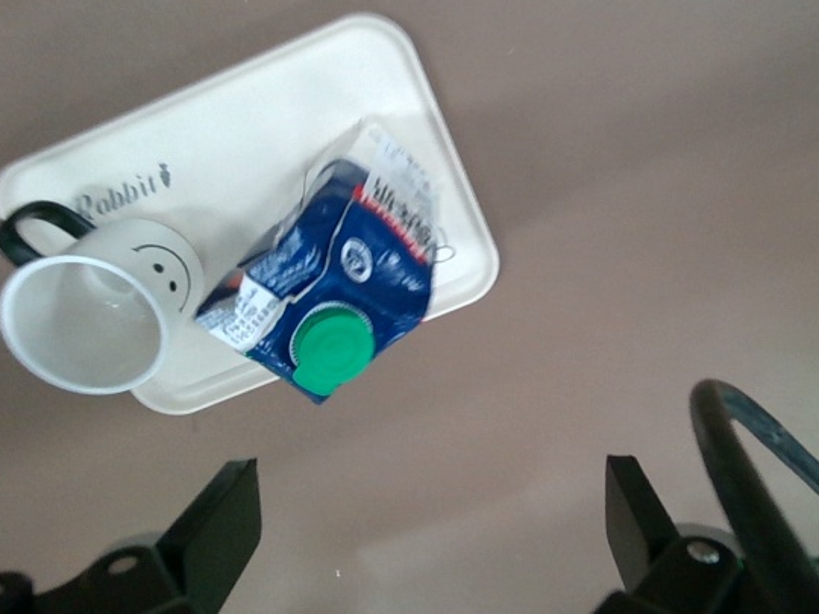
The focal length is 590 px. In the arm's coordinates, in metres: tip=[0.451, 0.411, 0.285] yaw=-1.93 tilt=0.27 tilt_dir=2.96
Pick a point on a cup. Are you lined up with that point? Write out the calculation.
Cup: pixel (91, 314)
Spot straight below the gripper: (431, 279)
Offset right in the image ≈ -0.249 m
Offset up in the image ≈ -0.081 m
Image right, in the arm's axes = (cos(yaw), sin(yaw)) = (cos(-1.93), sin(-1.93)) = (-0.352, -0.936)
Image up, in the arm's axes = (-sin(yaw), cos(yaw)) = (0.936, -0.352)
Move = offset right · image right + offset up · image up = -0.249 · (-0.352, -0.936) + (-0.081) · (0.936, -0.352) = (0.012, 0.262) m
Target = tip + move = (0.451, 0.411) + (0.012, 0.262) = (0.463, 0.673) m
Distance to move = √(0.012² + 0.262²) = 0.262 m
Lined up (within 0.02 m)? 0.262 ≥ 0.02, so no
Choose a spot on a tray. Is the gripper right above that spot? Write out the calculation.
Tray: pixel (210, 162)
Spot straight below the gripper: (431, 279)
Offset right in the image ≈ -0.151 m
Offset up in the image ≈ 0.024 m
Image right, in the arm's axes = (cos(yaw), sin(yaw)) = (cos(-1.93), sin(-1.93)) = (-0.352, -0.936)
Image up, in the arm's axes = (-sin(yaw), cos(yaw)) = (0.936, -0.352)
Move = offset right · image right + offset up · image up = -0.151 · (-0.352, -0.936) + 0.024 · (0.936, -0.352) = (0.076, 0.133) m
Target = tip + move = (0.451, 0.411) + (0.076, 0.133) = (0.527, 0.544) m
Distance to move = √(0.076² + 0.133²) = 0.153 m
Lined up (within 0.02 m)? 0.153 ≥ 0.02, so no
